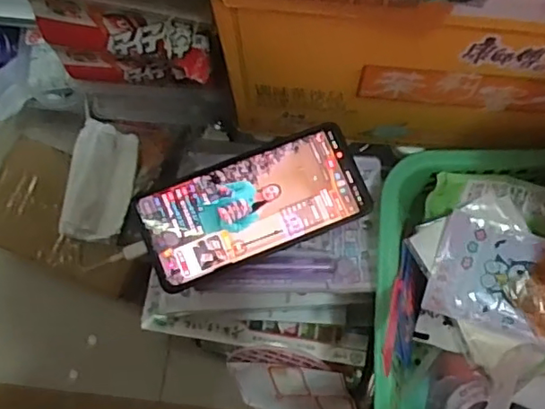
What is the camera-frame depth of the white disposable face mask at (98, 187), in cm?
45.7
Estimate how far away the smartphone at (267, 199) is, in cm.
43.3
